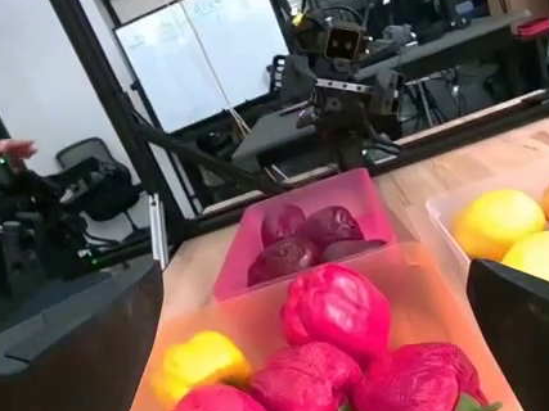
Input: In three-dimensional space, how far apart are the spot at (43, 54) and the spot at (261, 323) (m)? No need to be exact. Tell me briefly.
Output: It comes to 3.19 meters.
Input: How far does the spot at (208, 135) sit from the spot at (280, 394) (m)? No need to be exact. Tell me briefly.
Output: I'd say 3.38 meters.
Input: Along the camera's depth axis, how much farther is the spot at (208, 135) than the spot at (280, 394) (m)? No need to be exact. Tell me briefly.
Output: The spot at (208, 135) is 3.26 meters farther back.
Input: Say the depth of the spot at (43, 54). In m, please. No need to be exact. Tell me briefly.
Output: 2.90 meters or so.
